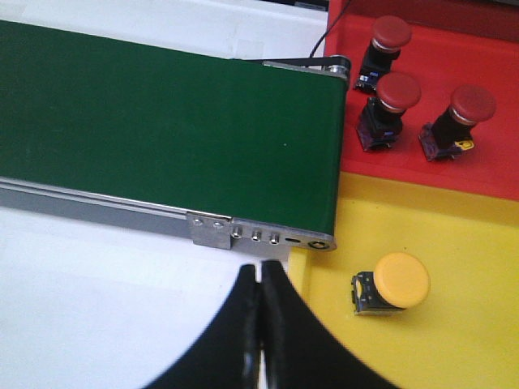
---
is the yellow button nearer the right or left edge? right
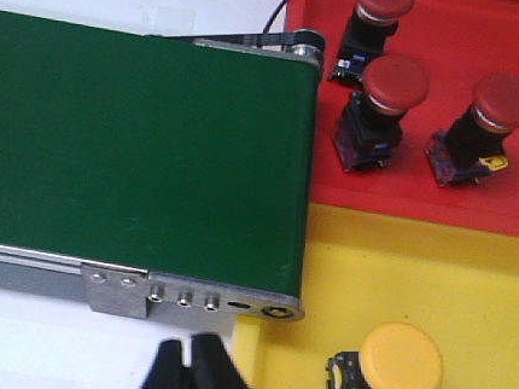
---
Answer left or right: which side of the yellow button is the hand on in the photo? left
